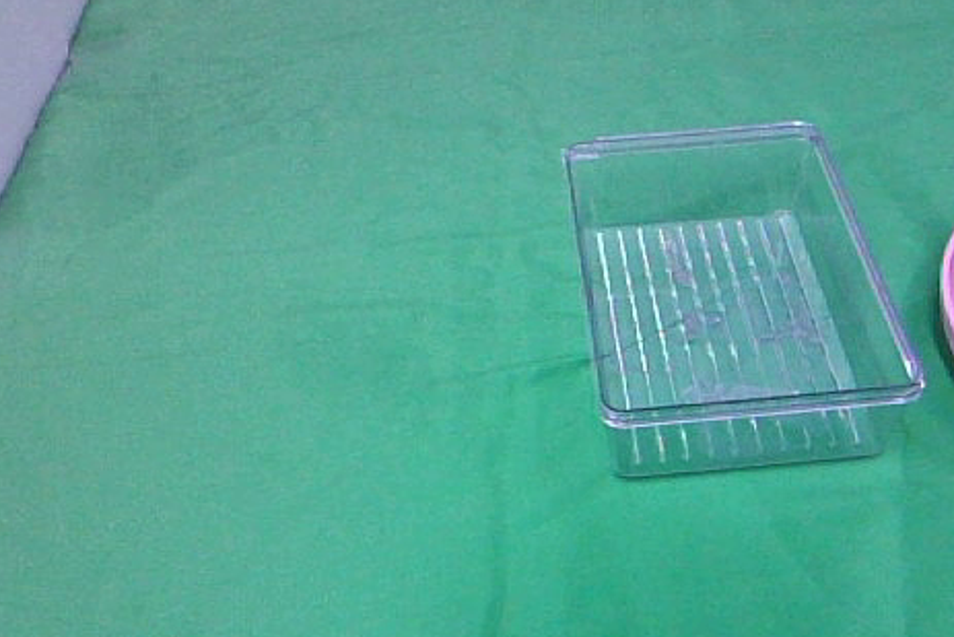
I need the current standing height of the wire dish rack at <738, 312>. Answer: I'd say 48 millimetres.
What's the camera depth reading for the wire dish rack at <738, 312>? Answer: The depth is 511 millimetres.
